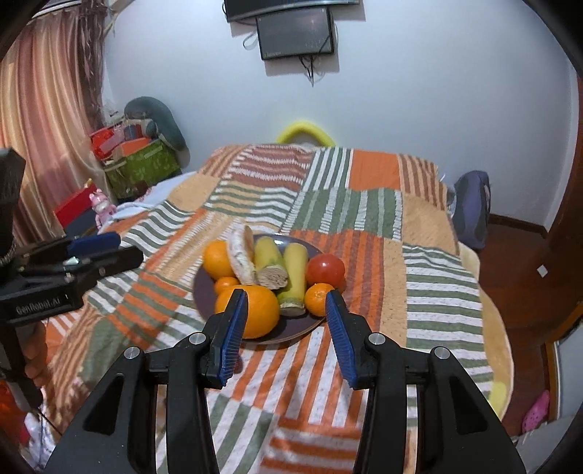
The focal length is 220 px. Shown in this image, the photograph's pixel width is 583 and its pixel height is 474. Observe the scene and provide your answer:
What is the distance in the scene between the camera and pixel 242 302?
0.106m

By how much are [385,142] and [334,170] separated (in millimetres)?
862

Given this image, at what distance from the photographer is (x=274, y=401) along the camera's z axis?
0.189 metres

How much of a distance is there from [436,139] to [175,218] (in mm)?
1346

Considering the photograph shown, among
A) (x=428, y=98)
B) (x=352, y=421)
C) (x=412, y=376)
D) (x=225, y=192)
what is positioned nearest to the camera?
(x=412, y=376)

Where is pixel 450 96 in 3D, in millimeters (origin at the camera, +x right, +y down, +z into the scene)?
(904, -789, 781)

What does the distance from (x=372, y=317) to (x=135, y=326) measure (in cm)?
31.9

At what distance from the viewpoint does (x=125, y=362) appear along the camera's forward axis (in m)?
0.056

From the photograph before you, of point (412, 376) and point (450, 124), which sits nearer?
point (412, 376)

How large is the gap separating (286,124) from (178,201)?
0.991 metres

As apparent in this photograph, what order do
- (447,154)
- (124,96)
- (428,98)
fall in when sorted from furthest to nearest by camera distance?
(124,96) > (447,154) > (428,98)

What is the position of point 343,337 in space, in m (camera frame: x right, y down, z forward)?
(0.024, 0.039, 0.083)

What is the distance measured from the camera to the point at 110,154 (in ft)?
3.777

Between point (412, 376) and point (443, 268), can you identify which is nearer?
point (412, 376)

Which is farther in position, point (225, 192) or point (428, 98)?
point (428, 98)

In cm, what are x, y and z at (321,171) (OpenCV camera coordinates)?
(8.9, -16.7, 52.1)

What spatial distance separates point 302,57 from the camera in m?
0.905

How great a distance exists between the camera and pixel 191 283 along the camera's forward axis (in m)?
0.315

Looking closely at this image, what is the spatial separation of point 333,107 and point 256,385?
1292 mm

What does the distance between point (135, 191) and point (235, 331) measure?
162.3 centimetres

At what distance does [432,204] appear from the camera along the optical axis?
1.300 feet

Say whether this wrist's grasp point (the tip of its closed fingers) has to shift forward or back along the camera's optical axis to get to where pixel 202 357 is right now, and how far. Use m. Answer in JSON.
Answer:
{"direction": "back", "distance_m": 0.060}

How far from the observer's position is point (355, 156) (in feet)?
1.698

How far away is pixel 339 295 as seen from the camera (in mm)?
111

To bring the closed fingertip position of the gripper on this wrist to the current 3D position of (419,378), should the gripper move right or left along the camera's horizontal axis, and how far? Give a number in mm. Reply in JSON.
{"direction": "right", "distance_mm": 47}

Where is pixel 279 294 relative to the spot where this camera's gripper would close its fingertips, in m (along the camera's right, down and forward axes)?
(-0.007, 0.025, 0.125)

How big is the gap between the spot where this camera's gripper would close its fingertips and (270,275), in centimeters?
11.9
